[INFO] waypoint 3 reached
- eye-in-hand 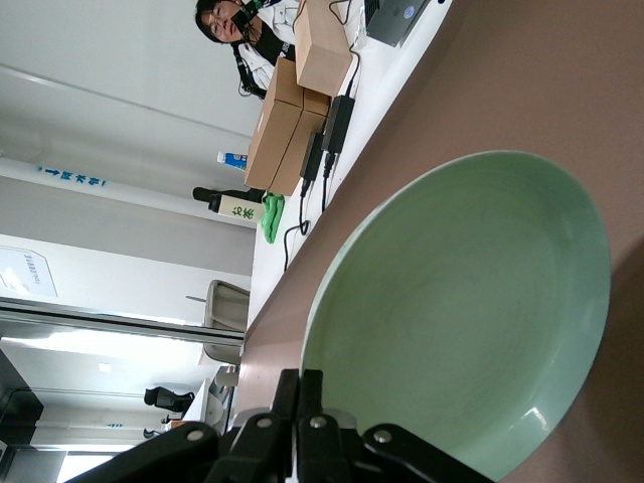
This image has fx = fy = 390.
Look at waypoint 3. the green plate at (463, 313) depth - 18.5 cm.
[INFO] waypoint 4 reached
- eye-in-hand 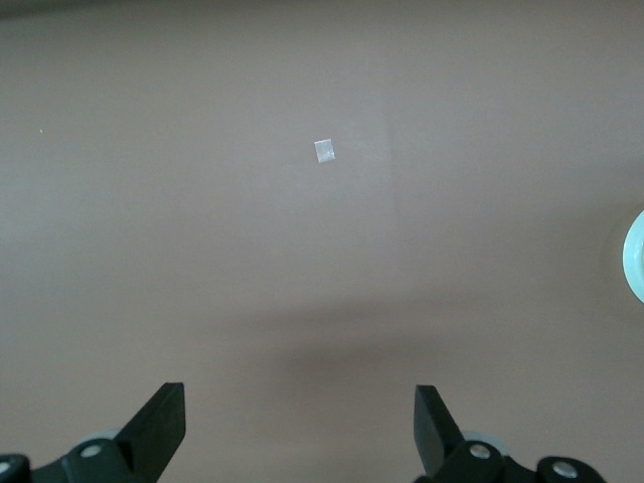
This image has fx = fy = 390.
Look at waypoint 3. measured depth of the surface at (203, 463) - 10.6 cm.
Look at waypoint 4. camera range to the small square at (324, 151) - 56.1 cm.
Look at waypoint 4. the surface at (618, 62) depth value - 53.1 cm.
